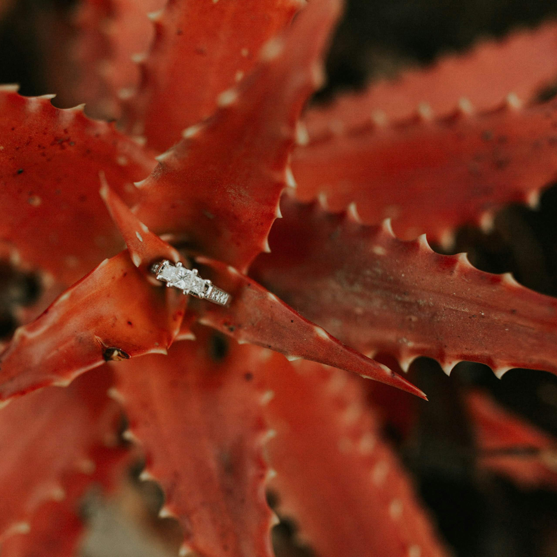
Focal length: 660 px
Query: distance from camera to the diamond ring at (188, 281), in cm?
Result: 14.8 centimetres
